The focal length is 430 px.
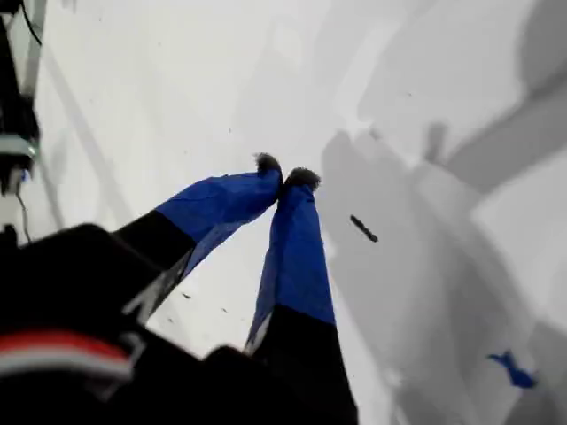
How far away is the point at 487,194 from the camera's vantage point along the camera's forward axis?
130 millimetres

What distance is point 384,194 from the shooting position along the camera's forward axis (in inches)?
6.08

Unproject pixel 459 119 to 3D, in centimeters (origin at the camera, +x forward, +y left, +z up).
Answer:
(13.2, -5.4, 2.8)

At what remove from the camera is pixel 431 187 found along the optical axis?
14.2cm

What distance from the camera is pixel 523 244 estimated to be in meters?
0.12

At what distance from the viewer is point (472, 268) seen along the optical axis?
0.449 feet

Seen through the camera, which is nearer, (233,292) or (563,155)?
(563,155)

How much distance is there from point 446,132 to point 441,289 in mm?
51

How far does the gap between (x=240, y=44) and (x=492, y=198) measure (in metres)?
0.13

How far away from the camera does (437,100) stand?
0.447ft

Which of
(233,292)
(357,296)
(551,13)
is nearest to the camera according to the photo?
(551,13)

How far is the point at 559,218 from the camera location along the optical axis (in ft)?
0.39

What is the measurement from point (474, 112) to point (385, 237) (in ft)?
0.17

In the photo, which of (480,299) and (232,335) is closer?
(480,299)

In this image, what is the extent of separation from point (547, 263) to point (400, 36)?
0.268 ft

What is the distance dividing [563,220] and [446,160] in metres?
0.04

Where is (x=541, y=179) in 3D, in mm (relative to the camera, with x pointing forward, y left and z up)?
(119, -71, 9)

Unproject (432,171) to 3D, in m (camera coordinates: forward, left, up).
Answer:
(0.141, -0.049, 0.013)

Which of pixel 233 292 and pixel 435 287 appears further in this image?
pixel 233 292

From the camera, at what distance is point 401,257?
0.15 metres

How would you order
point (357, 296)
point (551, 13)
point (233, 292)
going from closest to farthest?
point (551, 13) < point (357, 296) < point (233, 292)

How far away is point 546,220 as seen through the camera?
0.394 feet
